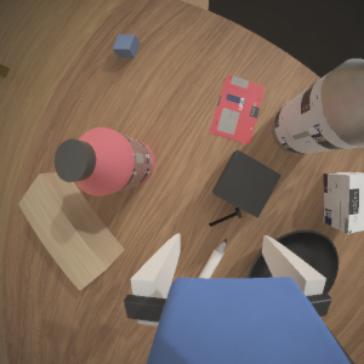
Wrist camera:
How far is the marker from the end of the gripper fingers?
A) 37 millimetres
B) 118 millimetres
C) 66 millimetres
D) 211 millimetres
B
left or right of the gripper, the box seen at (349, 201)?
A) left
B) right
B
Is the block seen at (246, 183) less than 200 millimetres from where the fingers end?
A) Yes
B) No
A
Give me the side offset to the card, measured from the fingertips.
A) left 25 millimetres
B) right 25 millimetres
B
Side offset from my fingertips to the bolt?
Right 12 millimetres.
